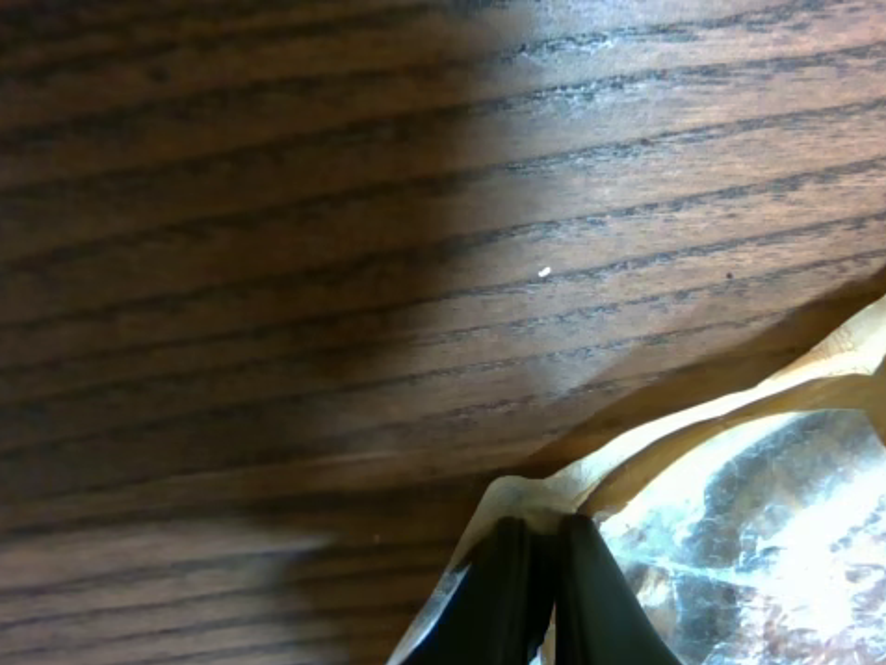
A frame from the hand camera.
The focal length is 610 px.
Can you tell me the distance from the gripper's fingers to the packet? Reply in plain English.
Answer: The gap from the gripper tips to the packet is around 5.8 cm.
